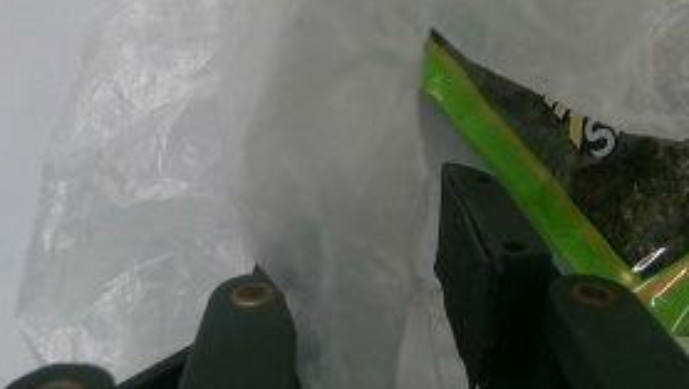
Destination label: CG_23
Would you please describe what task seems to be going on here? The gripper seems to be handling a clear plastic bag, perhaps to put a snack packet into it or take one out.
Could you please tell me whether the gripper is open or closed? The gripper appears to be open, with a gap between its dark fingers.
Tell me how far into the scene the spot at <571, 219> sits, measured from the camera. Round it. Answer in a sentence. Measured from the camera, the spot at <571, 219> is 13 centimetres away.
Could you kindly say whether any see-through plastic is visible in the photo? Yes, there is see-through plastic in the photo.
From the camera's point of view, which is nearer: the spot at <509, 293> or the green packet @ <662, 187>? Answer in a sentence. Out of the spot at <509, 293> and the green packet @ <662, 187>, closest to the camera is the spot at <509, 293>.
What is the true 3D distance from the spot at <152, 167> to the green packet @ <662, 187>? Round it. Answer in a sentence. A straight line from the spot at <152, 167> to the green packet @ <662, 187> would be 12 centimetres long.
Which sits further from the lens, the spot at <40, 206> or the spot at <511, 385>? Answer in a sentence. Checking the spot at <511, 385> against the spot at <40, 206>, the farther from the camera turns out to be the spot at <40, 206>.
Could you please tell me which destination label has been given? The destination label given is CG_23.
